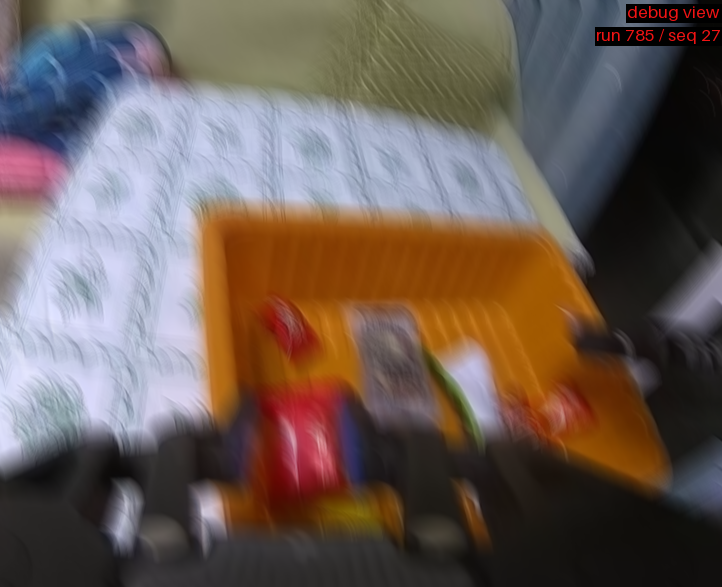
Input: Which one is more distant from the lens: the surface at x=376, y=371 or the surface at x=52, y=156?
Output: The surface at x=52, y=156.
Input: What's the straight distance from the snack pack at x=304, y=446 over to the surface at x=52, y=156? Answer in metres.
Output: Approx. 0.777 metres.
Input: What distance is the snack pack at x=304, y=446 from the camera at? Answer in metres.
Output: Approx. 0.226 metres.
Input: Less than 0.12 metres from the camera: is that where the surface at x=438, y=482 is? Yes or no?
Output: Yes.
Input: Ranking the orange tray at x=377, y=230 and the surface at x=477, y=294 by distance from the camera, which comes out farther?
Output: The surface at x=477, y=294.
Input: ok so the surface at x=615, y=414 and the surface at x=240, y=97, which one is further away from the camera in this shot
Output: The surface at x=240, y=97.
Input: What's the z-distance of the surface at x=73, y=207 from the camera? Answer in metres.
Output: Approx. 0.312 metres.
